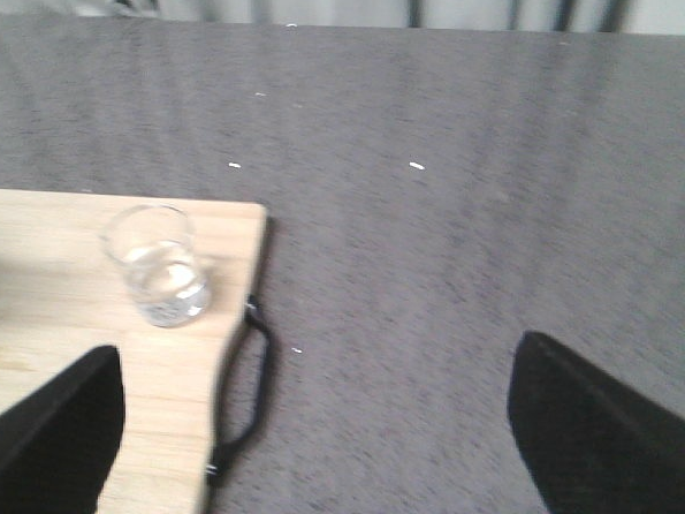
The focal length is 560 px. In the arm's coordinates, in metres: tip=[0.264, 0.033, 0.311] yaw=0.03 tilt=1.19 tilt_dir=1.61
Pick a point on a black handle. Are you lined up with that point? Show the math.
Black handle: at (226, 451)
Going straight down, the gripper lands: below the image
Offset right in the image: about -0.056 m
Offset up in the image: about 0.073 m
Image right, in the arm's axes = (cos(yaw), sin(yaw)) = (cos(0.03), sin(0.03)) = (1.000, 0.030)
Image up, in the arm's axes = (-sin(yaw), cos(yaw)) = (-0.030, 1.000)
Move = offset right * image right + offset up * image up = -0.056 * (1.000, 0.030) + 0.073 * (-0.030, 1.000) = (-0.058, 0.071) m
Target = tip + move = (0.264, 0.033) + (-0.058, 0.071) = (0.206, 0.104) m
Length of the move = sqrt((-0.058)^2 + 0.071^2) = 0.092 m
Lined up (within 0.02 m)? 0.092 >= 0.02, so no
